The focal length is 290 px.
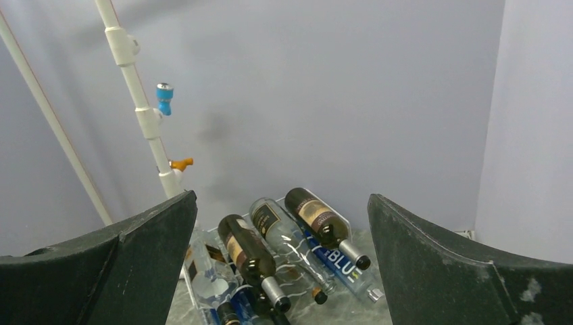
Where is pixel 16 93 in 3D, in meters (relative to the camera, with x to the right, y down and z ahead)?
(-0.748, -0.183, 0.788)

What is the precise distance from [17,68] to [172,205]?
1.003 meters

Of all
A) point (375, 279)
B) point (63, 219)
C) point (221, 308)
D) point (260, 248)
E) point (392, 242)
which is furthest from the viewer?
point (63, 219)

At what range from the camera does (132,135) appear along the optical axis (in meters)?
0.893

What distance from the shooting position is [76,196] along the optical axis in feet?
3.084

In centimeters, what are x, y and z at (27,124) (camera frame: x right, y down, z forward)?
(-73.9, -10.3, 81.0)

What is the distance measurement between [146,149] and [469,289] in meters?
0.975

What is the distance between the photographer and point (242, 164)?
0.856 metres

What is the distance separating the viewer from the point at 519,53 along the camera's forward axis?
518 millimetres

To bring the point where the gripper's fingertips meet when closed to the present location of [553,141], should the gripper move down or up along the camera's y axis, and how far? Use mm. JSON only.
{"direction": "up", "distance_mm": 49}

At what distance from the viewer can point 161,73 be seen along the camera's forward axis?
77.9 centimetres

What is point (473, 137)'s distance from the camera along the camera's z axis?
67.9 cm

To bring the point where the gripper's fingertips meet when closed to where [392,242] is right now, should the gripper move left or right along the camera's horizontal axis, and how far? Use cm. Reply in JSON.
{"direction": "right", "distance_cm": 4.5}

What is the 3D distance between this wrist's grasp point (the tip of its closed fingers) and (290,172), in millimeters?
685

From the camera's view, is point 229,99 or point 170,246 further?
point 229,99

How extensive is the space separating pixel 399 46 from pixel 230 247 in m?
0.569

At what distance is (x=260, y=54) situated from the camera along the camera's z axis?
702 millimetres

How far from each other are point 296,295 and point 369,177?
351mm

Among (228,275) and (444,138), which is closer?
(228,275)

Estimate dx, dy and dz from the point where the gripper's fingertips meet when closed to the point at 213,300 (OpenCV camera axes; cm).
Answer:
(-13.9, 23.8, 39.1)

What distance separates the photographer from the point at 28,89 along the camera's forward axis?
0.817m

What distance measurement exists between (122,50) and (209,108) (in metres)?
0.282

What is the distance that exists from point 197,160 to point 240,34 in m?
0.388

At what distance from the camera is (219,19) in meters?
0.683

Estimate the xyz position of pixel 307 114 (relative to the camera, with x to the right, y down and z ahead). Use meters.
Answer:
(0.041, -0.118, 0.746)

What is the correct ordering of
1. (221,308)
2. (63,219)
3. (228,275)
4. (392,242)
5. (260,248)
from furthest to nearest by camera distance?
(63,219)
(260,248)
(228,275)
(221,308)
(392,242)

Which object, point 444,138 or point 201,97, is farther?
point 201,97
